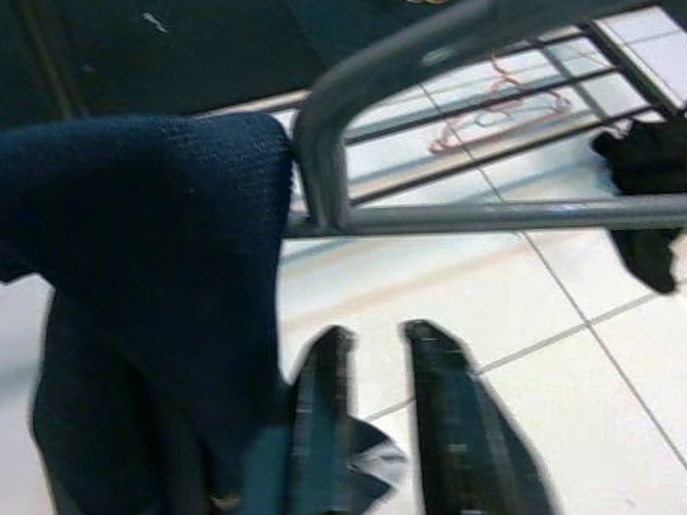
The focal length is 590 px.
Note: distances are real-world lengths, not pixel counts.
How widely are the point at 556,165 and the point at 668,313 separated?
1.078 feet

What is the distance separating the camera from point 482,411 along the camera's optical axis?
8.2 centimetres

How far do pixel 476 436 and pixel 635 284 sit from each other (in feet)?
3.488

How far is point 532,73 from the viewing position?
3.951ft

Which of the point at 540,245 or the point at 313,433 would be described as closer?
the point at 313,433

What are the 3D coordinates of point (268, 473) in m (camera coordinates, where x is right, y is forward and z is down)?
(-0.009, 0.072, 0.026)

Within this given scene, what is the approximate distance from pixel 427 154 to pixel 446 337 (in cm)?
101.0

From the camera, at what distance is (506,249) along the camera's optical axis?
3.329 feet

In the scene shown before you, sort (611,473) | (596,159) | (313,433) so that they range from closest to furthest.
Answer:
(313,433), (611,473), (596,159)

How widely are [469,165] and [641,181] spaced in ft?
1.070

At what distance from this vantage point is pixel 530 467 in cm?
7.4

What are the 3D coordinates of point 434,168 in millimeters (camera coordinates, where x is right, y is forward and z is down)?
(166, 1062, -162)

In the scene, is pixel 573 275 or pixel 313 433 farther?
pixel 573 275

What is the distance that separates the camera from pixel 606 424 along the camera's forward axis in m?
0.893

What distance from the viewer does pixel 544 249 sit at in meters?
1.026

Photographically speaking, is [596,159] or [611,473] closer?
[611,473]

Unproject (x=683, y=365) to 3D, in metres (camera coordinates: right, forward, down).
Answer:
(0.551, 0.957, 0.174)

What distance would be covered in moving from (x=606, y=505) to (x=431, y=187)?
22.03 inches

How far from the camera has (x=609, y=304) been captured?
3.262ft

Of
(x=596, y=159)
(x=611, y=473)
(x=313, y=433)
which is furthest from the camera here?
(x=596, y=159)

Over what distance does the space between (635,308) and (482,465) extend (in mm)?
1042

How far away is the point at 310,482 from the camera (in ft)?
0.230

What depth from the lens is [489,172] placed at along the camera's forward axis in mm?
1086
